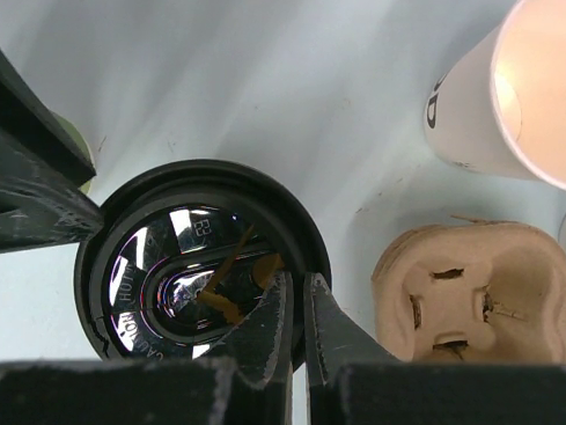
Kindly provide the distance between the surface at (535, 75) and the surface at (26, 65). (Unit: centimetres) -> 28.4
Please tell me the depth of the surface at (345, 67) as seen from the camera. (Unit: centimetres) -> 26.9
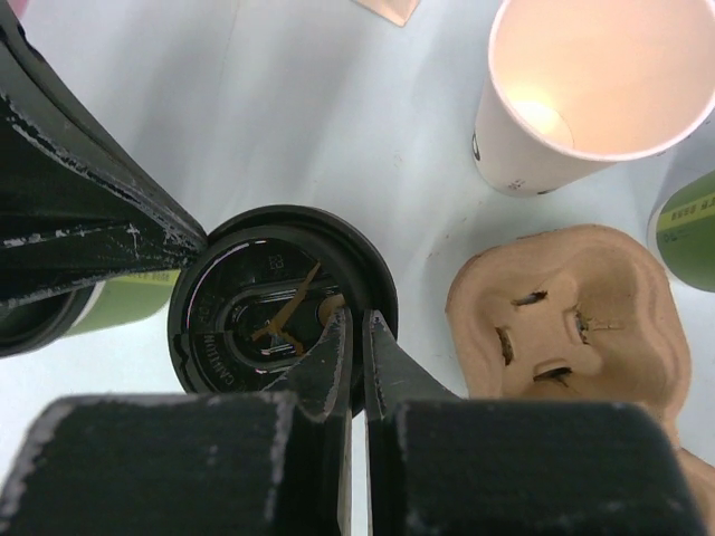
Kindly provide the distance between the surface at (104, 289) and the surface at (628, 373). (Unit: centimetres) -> 25.5
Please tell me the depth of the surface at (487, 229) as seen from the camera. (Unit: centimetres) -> 27.0
